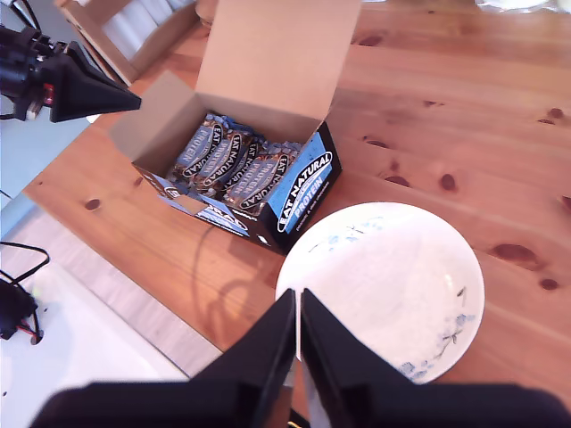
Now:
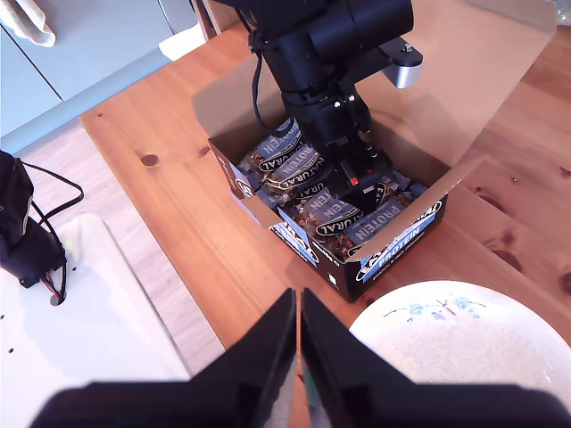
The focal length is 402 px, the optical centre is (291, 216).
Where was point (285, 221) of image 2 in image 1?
[209, 205]
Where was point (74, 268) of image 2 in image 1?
[45, 309]
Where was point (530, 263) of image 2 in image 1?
[414, 178]
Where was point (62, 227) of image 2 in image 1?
[28, 282]
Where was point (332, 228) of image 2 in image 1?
[252, 200]
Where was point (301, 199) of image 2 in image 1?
[226, 190]
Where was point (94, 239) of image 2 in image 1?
[58, 282]
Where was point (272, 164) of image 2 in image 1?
[194, 169]
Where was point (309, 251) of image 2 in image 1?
[236, 222]
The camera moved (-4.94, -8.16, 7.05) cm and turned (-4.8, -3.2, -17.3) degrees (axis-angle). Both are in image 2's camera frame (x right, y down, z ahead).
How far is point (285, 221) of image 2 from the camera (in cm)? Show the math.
Match in image 1: (209, 205)
Lens distortion: small
Corrected for the turn = (209, 205) rotated by (4.8, 3.2, 17.3) degrees = (243, 151)
Parallax in y = 151 - 221 = -70 px
Pixels from centre = 151 - 216 = -65 px
Depth = (focal length · move down - pixels from centre · move ahead) / parallax = (402 · (-8.16) - (-65) · 7.05) / (-70) = (-3280.32 - (-458.25)) / (-70) = -2822.07 / (-70) = 40.3 cm
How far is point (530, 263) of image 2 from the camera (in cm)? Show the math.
Match in image 1: (414, 178)
Lens distortion: small
Corrected for the turn = (414, 178) rotated by (4.8, 3.2, 17.3) degrees = (451, 186)
Parallax in x = 451 - 530 = -79 px
Pixels from centre = 451 - 291 = 160 px
Depth = (focal length · move right - pixels from centre · move ahead) / parallax = (402 · (-4.94) - 160 · 7.05) / (-79) = (-1985.88 - 1128) / (-79) = -3113.88 / (-79) = 39.4 cm
